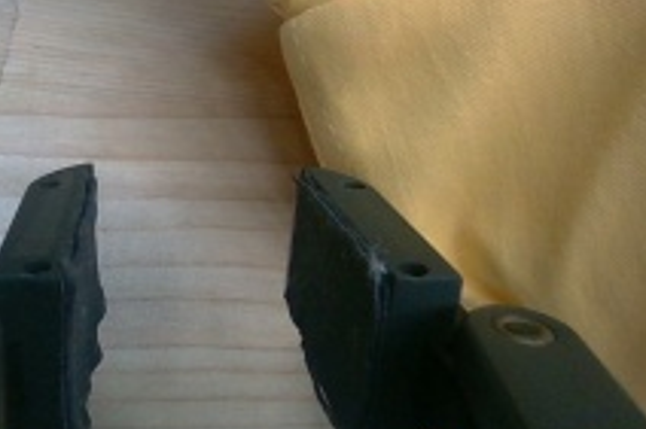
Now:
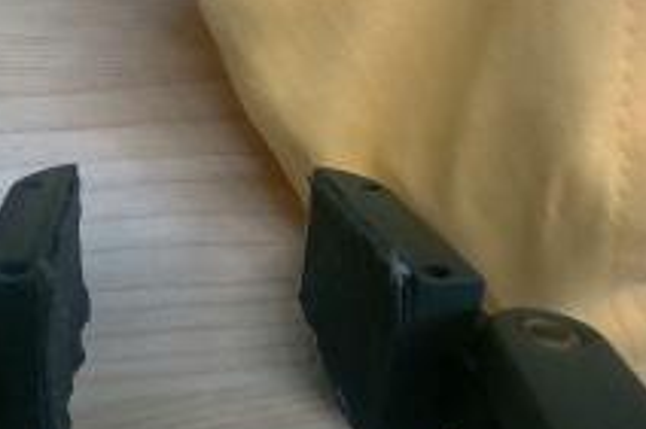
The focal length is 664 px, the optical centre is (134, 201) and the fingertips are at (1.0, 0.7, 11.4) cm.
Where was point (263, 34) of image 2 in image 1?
[355, 76]
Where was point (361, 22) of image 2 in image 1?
[472, 74]
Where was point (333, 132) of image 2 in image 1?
[421, 193]
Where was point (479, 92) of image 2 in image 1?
[609, 168]
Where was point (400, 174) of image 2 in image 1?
[493, 248]
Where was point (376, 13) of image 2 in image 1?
[492, 66]
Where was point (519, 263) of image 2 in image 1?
[635, 363]
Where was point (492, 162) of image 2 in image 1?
[616, 248]
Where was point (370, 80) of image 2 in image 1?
[471, 139]
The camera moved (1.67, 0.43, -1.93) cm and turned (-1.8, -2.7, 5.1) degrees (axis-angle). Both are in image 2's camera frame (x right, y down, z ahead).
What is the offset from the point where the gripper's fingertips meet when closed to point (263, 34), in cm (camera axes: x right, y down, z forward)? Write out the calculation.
Match in image 1: (355, 76)
Lens distortion: small
Corrected for the turn = (355, 76) rotated by (1.8, 2.7, -5.1) degrees = (379, 31)
Parallax in x = 379 - 263 = 116 px
Pixels from centre = 379 - 134 = 245 px
Depth = (focal length × move right - pixels from centre × move ahead) / parallax = (664 × 1.67 - 245 × (-1.93)) / 116 = (1108.88 - (-472.85)) / 116 = 1581.73 / 116 = 13.6 cm
Right of the camera = (x - centre x) × depth / focal length = (263 - 134) × 13.6 / 664 = 2.6 cm
Down from the camera = (y - centre y) × depth / focal length = (34 - 201) × 13.6 / 664 = -3.4 cm
Offset = (right, down, depth) - fingertips = (2.6, -3.4, 13.6) - (1.0, 0.7, 11.4) = (1.6, -4.1, 2.2) cm
If I closed now, would that point be between the fingertips? no
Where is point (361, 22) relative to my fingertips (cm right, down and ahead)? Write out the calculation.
Match in image 1: (472, 74)
Lens distortion: small
Corrected for the turn = (472, 74) rotated by (1.8, 2.7, -5.1) degrees = (501, 17)
Parallax in x = 501 - 361 = 140 px
Pixels from centre = 501 - 134 = 367 px
Depth = (focal length × move right - pixels from centre × move ahead) / parallax = (664 × 1.67 - 367 × (-1.93)) / 140 = (1108.88 - (-708.31)) / 140 = 1817.19 / 140 = 13.0 cm
Right of the camera = (x - centre x) × depth / focal length = (361 - 134) × 13.0 / 664 = 4.4 cm
Down from the camera = (y - centre y) × depth / focal length = (22 - 201) × 13.0 / 664 = -3.5 cm
Offset = (right, down, depth) - fingertips = (4.4, -3.5, 13.0) - (1.0, 0.7, 11.4) = (3.4, -4.2, 1.6) cm
If I closed now, would that point be between the fingertips? no
